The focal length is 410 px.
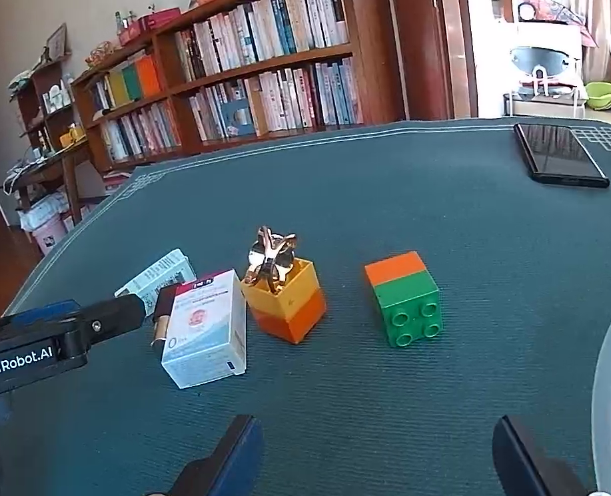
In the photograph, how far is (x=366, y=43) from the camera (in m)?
1.005

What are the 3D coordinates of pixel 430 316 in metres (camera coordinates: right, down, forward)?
(0.065, 0.035, 0.206)

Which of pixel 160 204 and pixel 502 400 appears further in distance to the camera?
pixel 160 204

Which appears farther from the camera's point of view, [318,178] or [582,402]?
[318,178]

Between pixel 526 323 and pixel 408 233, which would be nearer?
pixel 526 323

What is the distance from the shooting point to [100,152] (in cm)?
194.5

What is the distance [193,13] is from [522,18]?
392.1cm

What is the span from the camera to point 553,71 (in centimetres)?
224.6

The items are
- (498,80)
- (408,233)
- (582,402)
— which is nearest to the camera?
(582,402)

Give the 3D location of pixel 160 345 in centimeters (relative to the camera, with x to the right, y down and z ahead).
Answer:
(-9.7, 6.0, 25.3)

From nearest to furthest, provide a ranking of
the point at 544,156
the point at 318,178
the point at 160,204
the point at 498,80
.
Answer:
the point at 544,156
the point at 318,178
the point at 160,204
the point at 498,80

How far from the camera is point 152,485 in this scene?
17.9cm

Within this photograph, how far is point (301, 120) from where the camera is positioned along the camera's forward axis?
4.224ft

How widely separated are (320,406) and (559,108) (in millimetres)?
3177

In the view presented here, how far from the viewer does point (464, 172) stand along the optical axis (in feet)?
1.218

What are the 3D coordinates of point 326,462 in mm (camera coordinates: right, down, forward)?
(7, 96, 168)

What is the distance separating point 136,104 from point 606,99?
12.598 ft

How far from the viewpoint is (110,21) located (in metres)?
1.680

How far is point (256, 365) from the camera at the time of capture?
9.12 inches

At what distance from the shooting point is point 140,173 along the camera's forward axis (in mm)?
689

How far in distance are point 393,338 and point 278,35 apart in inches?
47.53

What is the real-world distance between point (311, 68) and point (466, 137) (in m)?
0.849

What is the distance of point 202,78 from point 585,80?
386.4 cm
